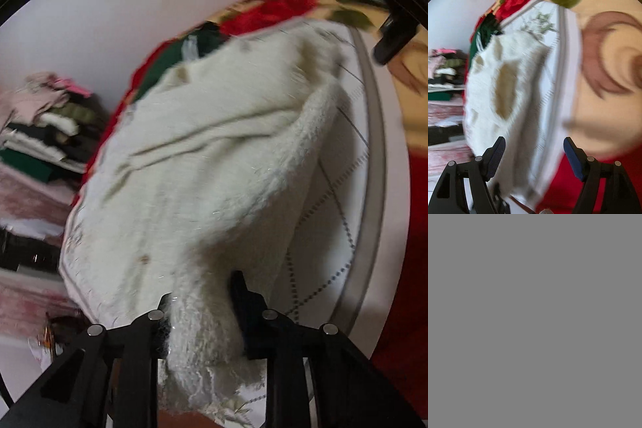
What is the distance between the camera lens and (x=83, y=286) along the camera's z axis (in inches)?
16.59

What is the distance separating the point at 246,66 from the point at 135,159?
0.312 metres

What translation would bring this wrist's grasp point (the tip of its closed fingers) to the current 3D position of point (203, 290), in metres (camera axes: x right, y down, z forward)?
(-0.003, -0.008, -0.047)

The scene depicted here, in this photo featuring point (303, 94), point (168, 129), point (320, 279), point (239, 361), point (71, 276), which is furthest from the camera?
point (71, 276)

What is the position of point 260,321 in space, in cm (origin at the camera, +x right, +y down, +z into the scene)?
(1.9, 4.4, 7.3)

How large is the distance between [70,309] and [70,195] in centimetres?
114.6

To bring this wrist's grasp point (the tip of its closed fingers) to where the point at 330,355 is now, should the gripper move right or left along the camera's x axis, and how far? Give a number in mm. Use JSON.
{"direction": "right", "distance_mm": 42}

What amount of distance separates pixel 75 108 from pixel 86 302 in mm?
1641

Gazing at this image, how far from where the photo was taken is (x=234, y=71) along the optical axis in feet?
0.989

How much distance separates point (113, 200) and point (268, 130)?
1.247 ft

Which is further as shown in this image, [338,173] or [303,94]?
[303,94]

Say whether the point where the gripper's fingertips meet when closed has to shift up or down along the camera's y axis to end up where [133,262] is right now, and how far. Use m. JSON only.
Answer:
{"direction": "down", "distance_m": 0.035}

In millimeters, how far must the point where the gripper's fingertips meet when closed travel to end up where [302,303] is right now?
91

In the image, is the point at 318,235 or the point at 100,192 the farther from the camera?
the point at 100,192

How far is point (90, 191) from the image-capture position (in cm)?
61.5

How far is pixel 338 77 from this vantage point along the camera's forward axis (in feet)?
0.606

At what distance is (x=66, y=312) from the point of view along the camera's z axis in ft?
4.792

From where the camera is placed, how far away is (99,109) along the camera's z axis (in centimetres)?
162.2

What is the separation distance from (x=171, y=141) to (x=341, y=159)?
0.291 m

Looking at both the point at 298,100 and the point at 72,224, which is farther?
the point at 72,224

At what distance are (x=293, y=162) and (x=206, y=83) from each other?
0.333m

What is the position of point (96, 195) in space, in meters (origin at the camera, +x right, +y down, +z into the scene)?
(-0.365, -0.061, 0.549)

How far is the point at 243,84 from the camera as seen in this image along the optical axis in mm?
278

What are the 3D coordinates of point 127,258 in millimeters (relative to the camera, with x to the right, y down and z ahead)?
(-147, 74, 312)

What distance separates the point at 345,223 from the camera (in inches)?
5.78

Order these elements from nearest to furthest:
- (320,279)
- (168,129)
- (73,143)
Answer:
(320,279), (168,129), (73,143)

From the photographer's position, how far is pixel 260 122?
23.1 cm
